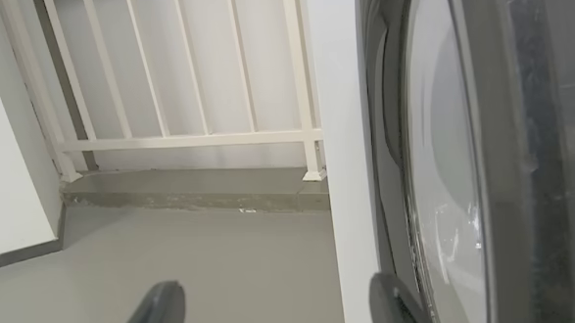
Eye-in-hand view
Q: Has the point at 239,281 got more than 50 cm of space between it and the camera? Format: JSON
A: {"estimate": true}
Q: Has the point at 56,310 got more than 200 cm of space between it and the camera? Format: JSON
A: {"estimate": false}
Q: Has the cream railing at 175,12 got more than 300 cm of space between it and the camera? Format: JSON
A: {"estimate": false}
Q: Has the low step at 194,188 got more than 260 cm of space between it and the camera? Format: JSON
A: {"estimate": false}
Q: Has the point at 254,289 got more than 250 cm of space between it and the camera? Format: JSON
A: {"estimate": false}
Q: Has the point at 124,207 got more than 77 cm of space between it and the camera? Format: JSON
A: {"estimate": true}
